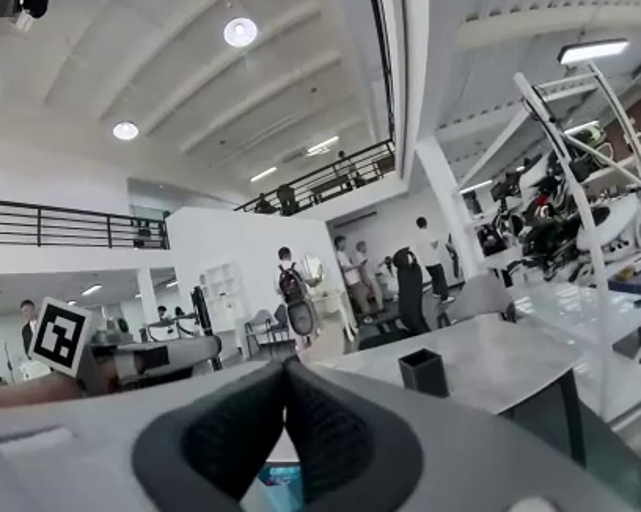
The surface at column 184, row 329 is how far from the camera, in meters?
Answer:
4.543 m
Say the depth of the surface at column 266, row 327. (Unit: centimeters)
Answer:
444.0 cm
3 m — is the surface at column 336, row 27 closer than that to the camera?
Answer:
No
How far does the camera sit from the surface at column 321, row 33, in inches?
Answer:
171.5 in
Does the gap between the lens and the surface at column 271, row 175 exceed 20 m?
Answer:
No
